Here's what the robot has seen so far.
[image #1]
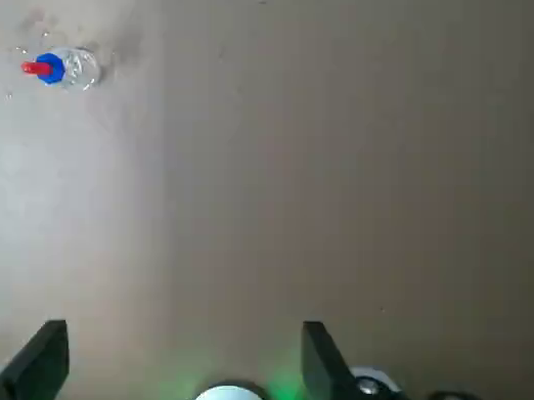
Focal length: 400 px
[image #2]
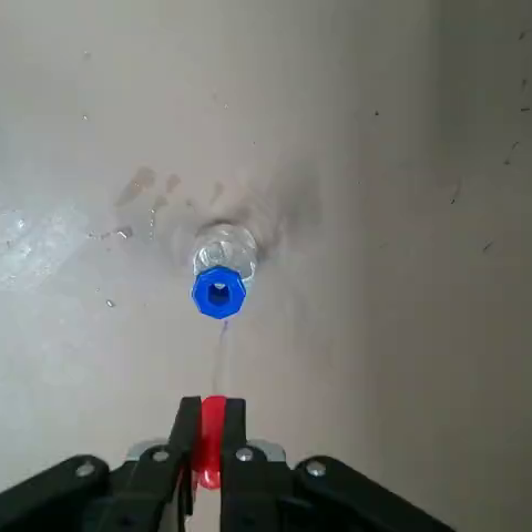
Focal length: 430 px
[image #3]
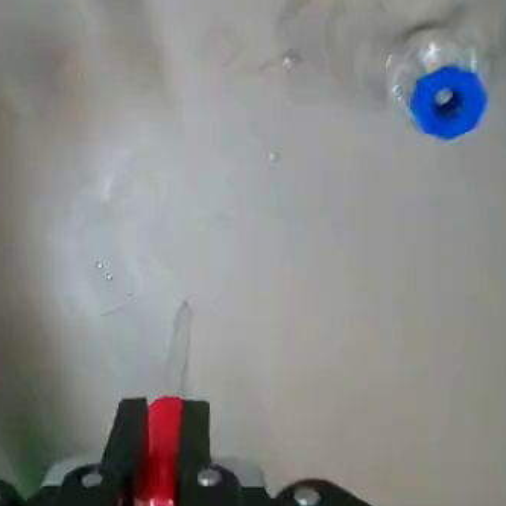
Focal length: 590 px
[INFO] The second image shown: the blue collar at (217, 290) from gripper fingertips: 14cm.
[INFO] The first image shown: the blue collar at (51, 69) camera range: 47cm.
